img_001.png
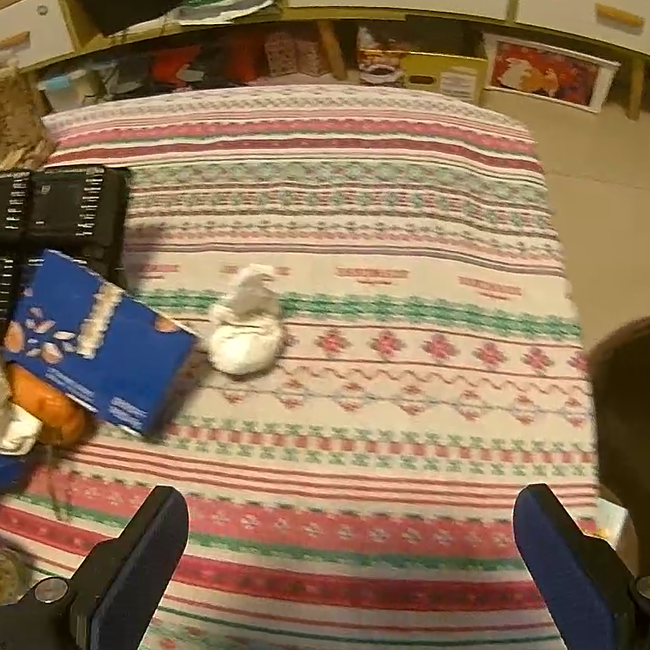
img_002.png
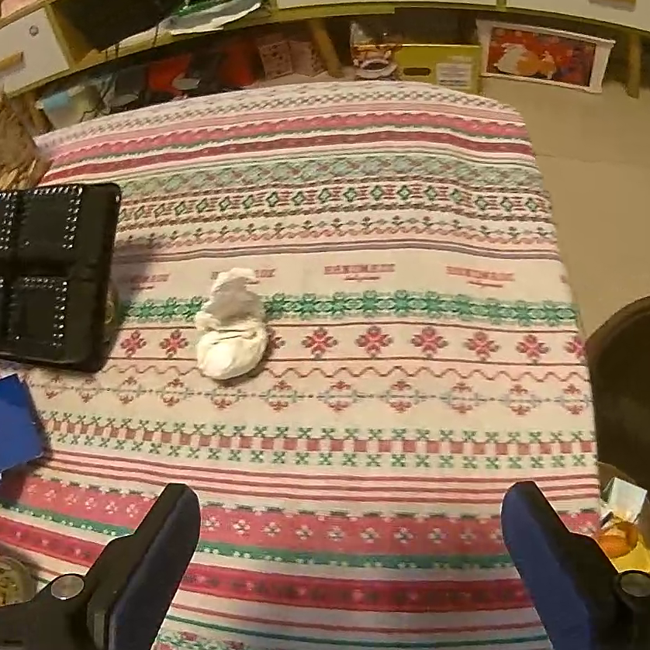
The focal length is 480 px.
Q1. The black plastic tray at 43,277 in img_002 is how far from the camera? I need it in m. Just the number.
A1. 0.222

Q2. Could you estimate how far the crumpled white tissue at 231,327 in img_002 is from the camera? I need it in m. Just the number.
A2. 0.232

